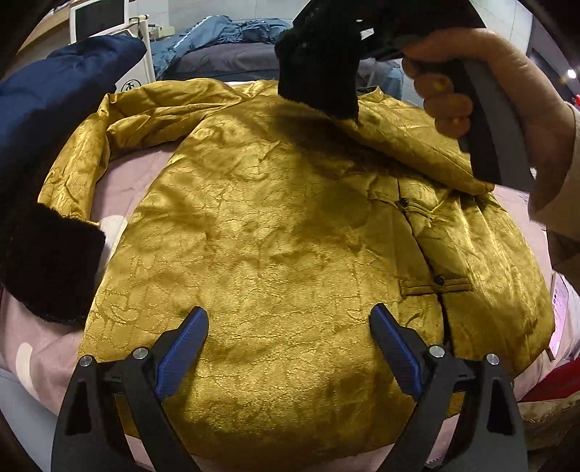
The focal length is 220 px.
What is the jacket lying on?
The jacket is lying on a pale pink surface with white spots.
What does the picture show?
A shiny gold jacket with dark cuffs and a dark collar lies spread on a pale pink surface, with gripper jaws in the foreground, a hand holding a dark device at the right, and dark blue fabric at the left.
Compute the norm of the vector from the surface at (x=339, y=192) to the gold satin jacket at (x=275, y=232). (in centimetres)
6.4 cm.
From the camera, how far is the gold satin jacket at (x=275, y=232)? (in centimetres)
13.8 cm.
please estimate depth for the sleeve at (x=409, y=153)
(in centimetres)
18.1 cm.
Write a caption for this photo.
A shiny gold jacket is spread out on a pink surface in front of a two-fingered gripper.
